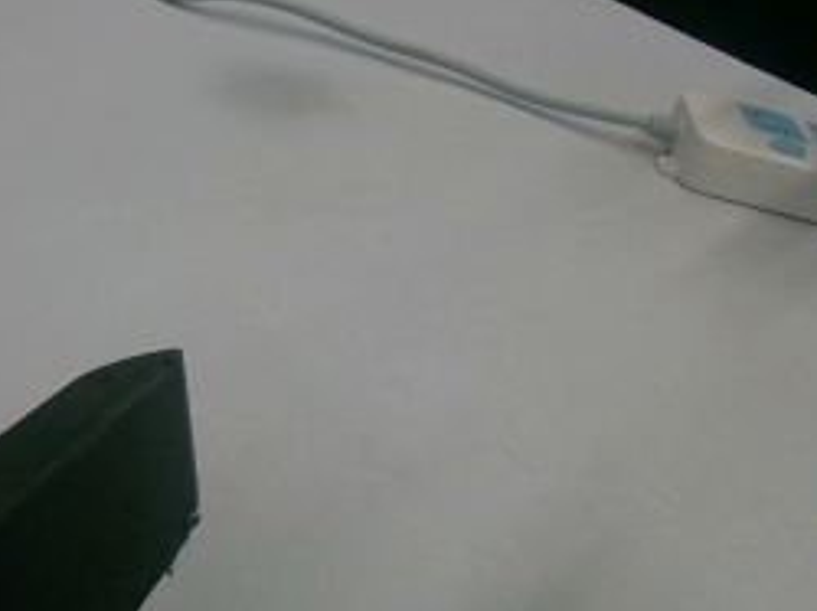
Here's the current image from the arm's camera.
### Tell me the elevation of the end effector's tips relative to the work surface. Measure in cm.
8.3

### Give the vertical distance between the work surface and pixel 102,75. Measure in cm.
0.0

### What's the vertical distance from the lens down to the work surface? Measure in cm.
16.1

